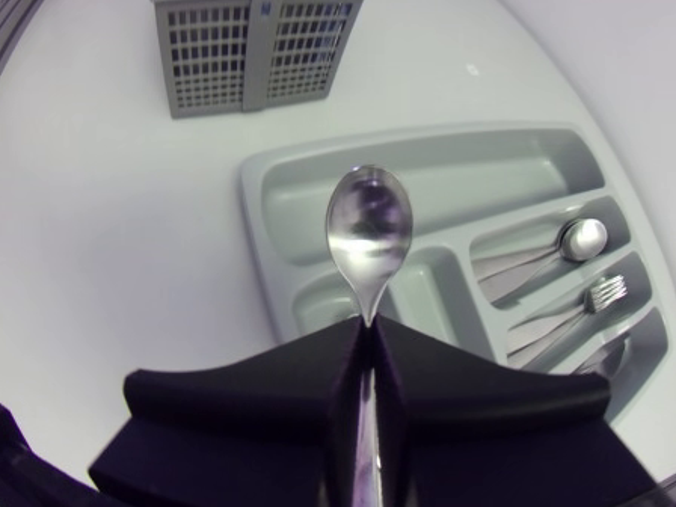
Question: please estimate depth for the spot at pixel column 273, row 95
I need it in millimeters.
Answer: It's 256 millimeters away.

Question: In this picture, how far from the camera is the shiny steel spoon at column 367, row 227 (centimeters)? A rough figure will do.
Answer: Somewhere near 11 centimeters.

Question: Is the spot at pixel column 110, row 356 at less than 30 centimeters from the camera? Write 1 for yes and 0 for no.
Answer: 1

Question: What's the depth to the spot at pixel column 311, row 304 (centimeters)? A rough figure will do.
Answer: The depth is 22 centimeters.

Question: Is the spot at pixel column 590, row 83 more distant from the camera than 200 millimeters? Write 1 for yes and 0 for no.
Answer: 1

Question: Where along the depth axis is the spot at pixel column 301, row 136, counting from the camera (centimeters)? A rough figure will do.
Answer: Estimated at 27 centimeters.

